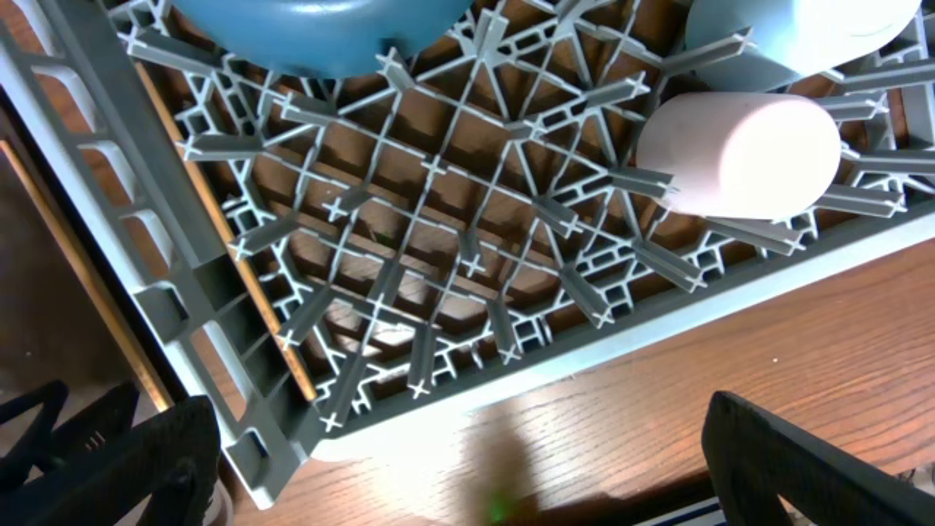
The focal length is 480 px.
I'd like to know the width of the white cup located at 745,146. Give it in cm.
6.0 centimeters

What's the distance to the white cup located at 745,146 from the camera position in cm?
21.6 centimeters

